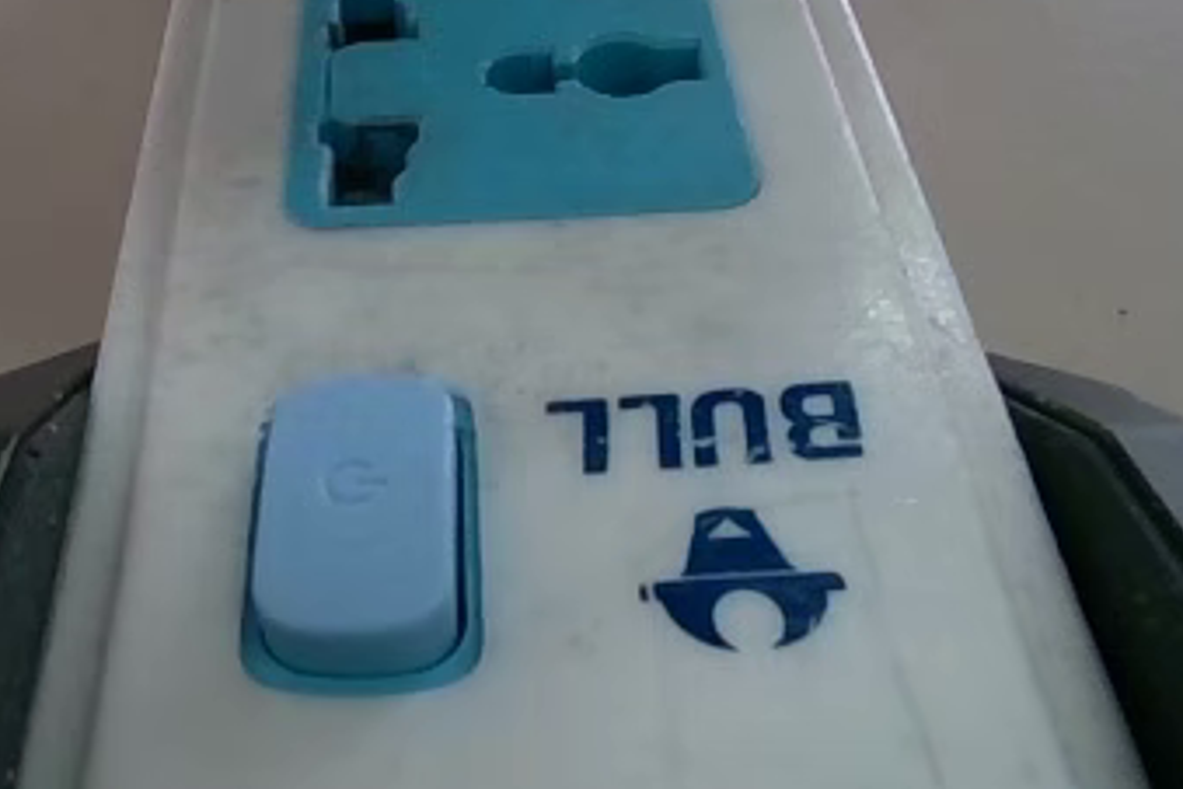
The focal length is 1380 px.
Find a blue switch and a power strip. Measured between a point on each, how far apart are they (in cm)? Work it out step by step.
Blue switch: at (361, 546), depth ≈ 7.4 cm
Power strip: at (762, 752), depth ≈ 6.7 cm
Difference in the image plane ≈ 2.2 cm
Depth difference = 7.4 - 6.7 = 0.7 cm
Distance = √(difference in the image plane² + depth difference²) = √(2.2² + 0.7²) = 2.3 cm
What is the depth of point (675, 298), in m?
0.09
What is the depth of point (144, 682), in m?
0.07
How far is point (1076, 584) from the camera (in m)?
0.07
